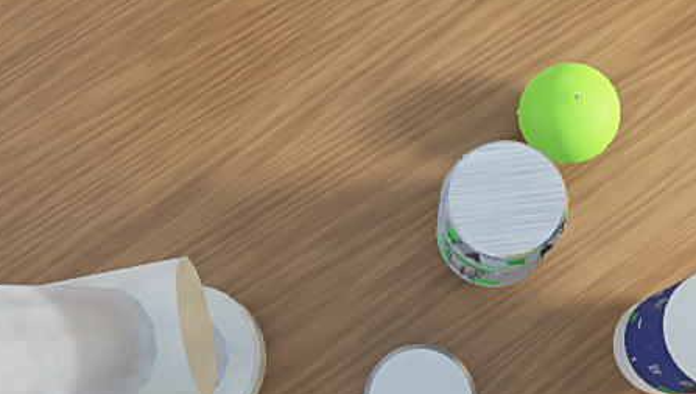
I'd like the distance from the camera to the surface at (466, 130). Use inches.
29.6
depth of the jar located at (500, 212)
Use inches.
23.9
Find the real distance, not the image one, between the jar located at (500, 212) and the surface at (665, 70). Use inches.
9.8
